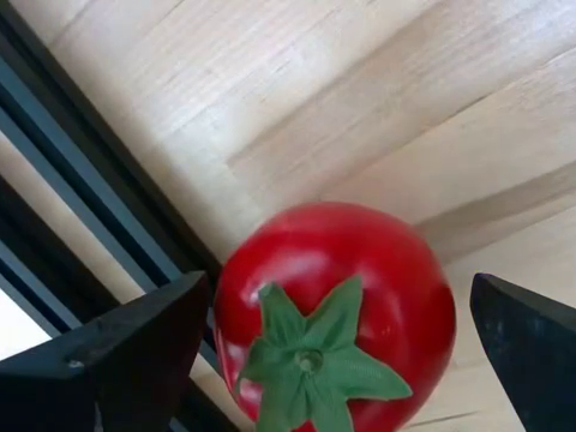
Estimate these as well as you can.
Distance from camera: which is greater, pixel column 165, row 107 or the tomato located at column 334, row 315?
pixel column 165, row 107

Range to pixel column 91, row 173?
about 136mm

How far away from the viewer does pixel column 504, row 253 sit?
about 134mm

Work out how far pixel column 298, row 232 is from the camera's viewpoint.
about 99mm

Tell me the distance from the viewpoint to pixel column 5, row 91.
about 130mm

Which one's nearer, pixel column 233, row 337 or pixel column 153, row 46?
pixel column 233, row 337

